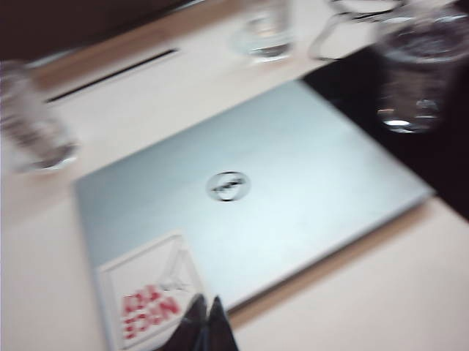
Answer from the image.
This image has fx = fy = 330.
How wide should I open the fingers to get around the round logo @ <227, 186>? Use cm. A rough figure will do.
I'd put it at 5 cm.
